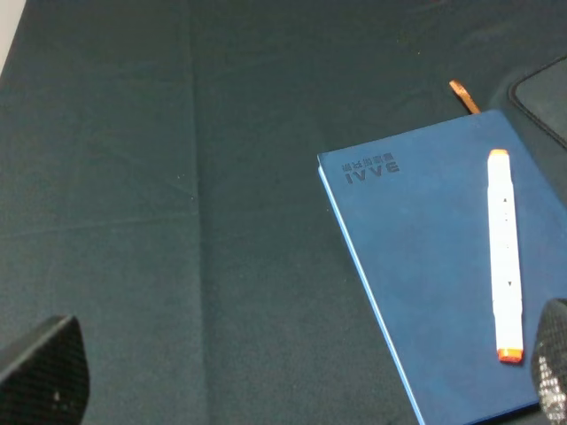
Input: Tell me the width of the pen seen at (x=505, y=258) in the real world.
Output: 1.9cm.
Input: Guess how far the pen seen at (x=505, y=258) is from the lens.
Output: 37.6cm.
